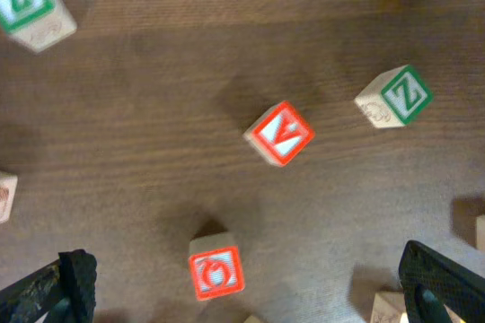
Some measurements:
If grasping right here misses the cube seen at <396, 95>, should the retry be further to the left or right in the camera view?
=> Right.
After rotating this photo by 180 degrees, is the cube seen at <396, 95> to the left or right of the red-faced block seen at <216, 274>?
=> Left.
